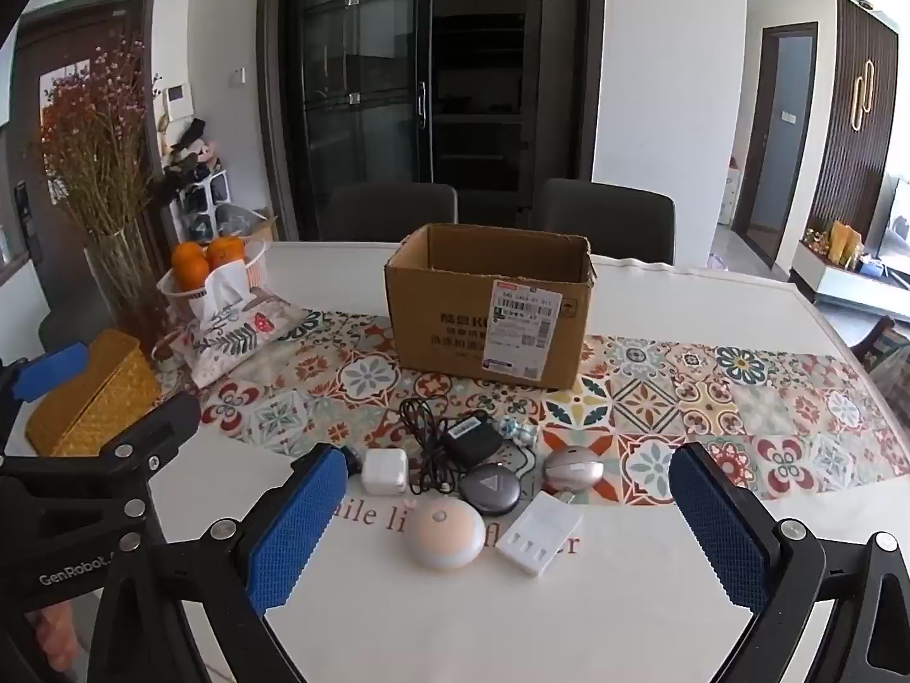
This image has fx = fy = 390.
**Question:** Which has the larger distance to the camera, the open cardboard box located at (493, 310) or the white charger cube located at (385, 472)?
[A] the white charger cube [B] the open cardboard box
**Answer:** B

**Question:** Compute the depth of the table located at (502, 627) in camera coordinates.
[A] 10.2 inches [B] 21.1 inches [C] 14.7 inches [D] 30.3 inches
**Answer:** A

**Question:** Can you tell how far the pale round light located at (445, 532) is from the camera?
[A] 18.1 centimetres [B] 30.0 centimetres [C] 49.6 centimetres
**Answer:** B

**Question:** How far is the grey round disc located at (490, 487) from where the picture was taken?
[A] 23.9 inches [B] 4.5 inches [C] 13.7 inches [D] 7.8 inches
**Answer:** C

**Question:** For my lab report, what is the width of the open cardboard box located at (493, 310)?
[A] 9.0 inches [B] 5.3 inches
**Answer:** A

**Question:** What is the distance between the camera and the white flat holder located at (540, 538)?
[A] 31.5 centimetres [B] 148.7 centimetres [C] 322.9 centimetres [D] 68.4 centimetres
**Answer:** A

